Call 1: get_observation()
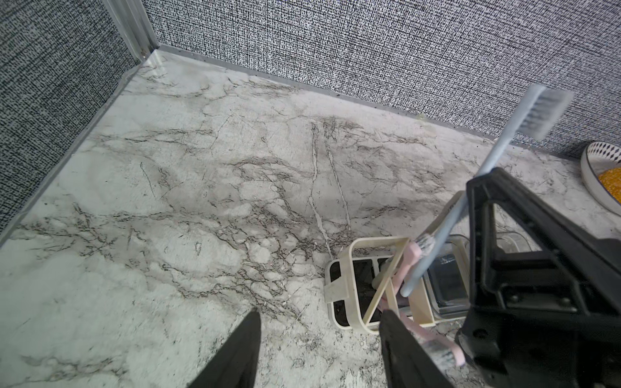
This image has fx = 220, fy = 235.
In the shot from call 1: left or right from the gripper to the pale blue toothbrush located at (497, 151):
Right.
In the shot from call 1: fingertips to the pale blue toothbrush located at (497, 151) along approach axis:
2.4 inches.
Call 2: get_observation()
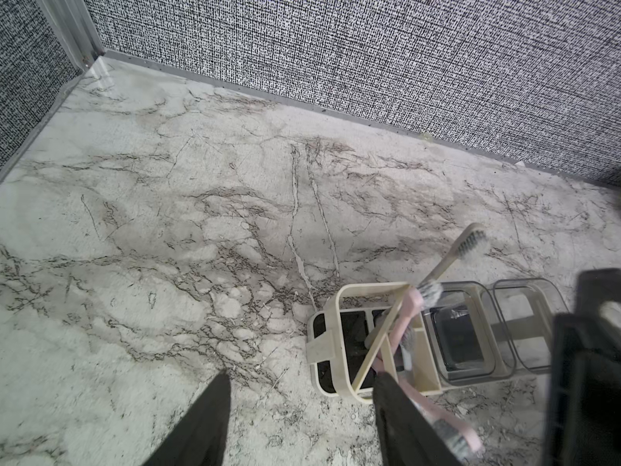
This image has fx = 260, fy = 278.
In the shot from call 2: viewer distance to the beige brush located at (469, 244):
6.0 inches.
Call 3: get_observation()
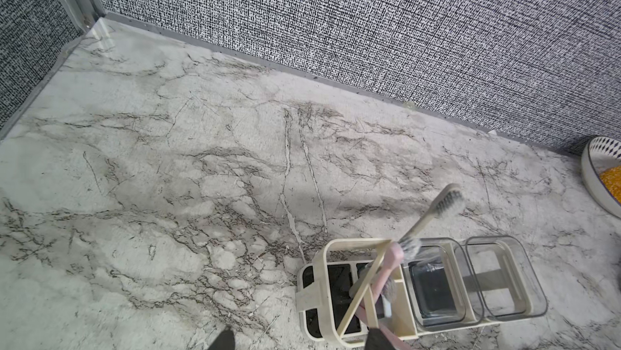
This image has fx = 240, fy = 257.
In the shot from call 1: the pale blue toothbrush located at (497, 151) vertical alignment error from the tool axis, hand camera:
2.1 inches up.
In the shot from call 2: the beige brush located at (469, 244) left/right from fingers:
3.9 inches to the right.
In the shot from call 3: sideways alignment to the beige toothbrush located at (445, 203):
3.7 inches to the right.
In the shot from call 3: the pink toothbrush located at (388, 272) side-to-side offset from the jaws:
2.8 inches to the right.
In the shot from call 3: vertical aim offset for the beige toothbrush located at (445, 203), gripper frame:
0.8 inches up.
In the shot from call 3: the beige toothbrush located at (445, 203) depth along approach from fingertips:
2.9 inches.
